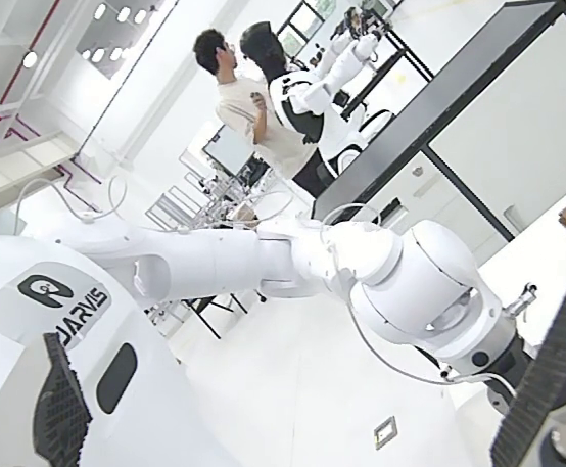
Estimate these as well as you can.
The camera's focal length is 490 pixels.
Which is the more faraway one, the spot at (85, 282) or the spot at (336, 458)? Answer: the spot at (336, 458)
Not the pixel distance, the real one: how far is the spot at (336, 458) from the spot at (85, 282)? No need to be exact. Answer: 2.00 m
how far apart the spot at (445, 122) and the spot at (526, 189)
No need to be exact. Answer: 0.26 m
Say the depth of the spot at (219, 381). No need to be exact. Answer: 4.00 m
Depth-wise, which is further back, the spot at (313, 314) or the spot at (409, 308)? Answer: the spot at (313, 314)
